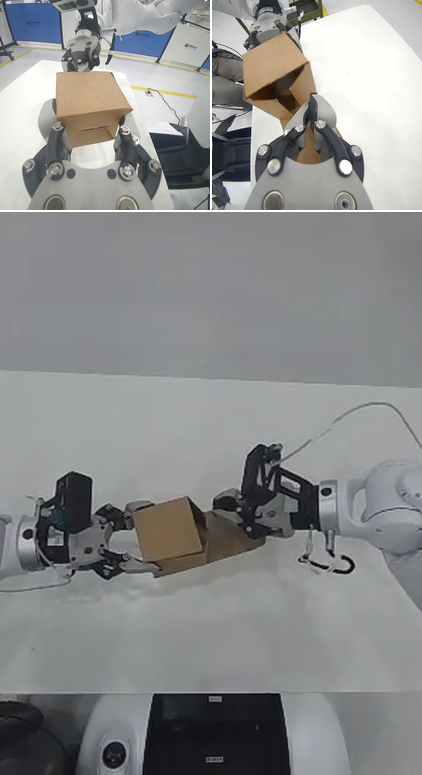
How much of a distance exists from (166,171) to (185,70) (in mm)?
3498

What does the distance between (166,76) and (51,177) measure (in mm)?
2914

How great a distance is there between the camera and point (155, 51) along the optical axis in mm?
2960

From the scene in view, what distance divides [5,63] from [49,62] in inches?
82.08

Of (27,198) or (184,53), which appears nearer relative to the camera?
(27,198)

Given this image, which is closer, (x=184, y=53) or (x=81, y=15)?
(x=81, y=15)

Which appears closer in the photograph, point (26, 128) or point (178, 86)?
point (26, 128)

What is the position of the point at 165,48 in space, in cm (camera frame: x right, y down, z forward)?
(175.1, -164.6, 288.5)

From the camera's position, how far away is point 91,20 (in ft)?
0.66

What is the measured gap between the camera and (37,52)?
2319 mm

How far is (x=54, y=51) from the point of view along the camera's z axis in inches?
100.07

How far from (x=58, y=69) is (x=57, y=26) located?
9.187 ft

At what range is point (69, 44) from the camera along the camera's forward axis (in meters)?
0.20

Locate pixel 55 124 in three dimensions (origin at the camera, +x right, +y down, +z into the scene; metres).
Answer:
(-0.044, 0.017, 0.080)

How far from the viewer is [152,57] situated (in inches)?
121.28

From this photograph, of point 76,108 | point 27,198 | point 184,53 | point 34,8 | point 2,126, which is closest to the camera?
point 76,108

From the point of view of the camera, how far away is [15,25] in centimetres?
220.0

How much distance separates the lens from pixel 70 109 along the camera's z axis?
0.09 m

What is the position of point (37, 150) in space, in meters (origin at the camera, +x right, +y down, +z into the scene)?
(-0.172, 0.116, 0.218)

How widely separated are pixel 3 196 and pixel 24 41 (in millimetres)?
3938

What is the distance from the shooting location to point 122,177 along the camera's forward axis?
2.15 inches

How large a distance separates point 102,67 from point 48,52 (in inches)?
62.49

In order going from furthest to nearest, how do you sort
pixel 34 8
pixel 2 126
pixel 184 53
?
pixel 184 53 → pixel 34 8 → pixel 2 126
